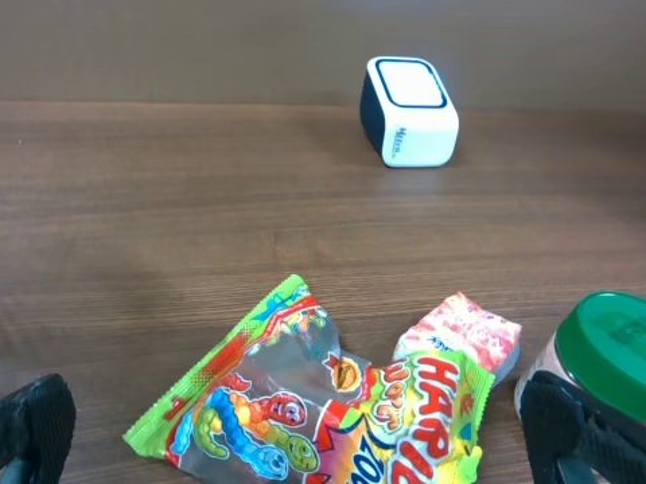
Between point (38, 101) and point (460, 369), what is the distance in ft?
1.884

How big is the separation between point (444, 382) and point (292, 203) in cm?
24.4

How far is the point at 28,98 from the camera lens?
1.725ft

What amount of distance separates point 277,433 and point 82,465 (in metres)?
0.110

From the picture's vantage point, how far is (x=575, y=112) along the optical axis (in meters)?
0.715

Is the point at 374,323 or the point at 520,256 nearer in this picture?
the point at 374,323

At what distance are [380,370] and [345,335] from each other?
0.068 meters

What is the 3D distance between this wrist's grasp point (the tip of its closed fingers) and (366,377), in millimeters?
164

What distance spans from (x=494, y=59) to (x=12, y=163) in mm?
623

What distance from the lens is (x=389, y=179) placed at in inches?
19.00

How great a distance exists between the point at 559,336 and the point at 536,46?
1.776 feet

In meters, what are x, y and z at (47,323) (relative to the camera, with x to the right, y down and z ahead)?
(-0.185, 0.055, 0.283)

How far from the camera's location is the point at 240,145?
502mm

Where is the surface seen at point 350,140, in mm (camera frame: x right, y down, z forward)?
(33, -126, 543)

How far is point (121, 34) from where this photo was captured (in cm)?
50.5

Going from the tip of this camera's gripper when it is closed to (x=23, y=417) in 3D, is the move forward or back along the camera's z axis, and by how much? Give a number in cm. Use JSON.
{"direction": "back", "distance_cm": 2.1}

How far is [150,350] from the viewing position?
0.278m

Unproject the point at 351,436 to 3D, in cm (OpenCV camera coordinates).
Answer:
(1.3, 8.6, 19.4)

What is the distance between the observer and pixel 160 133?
50.2 centimetres

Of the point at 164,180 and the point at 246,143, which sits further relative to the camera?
the point at 246,143

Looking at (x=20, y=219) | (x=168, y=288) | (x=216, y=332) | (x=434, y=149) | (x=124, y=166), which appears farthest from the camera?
(x=434, y=149)

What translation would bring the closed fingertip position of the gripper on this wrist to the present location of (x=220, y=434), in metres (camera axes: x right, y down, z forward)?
(-0.044, 0.060, 0.114)

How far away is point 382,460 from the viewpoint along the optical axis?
0.191 m

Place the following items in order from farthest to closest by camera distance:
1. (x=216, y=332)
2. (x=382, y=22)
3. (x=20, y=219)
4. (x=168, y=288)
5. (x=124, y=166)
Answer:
(x=382, y=22), (x=124, y=166), (x=20, y=219), (x=168, y=288), (x=216, y=332)

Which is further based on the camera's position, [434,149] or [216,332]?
[434,149]

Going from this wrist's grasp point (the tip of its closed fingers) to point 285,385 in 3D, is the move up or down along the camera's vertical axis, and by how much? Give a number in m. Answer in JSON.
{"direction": "down", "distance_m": 0.038}

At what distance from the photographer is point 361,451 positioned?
0.192m
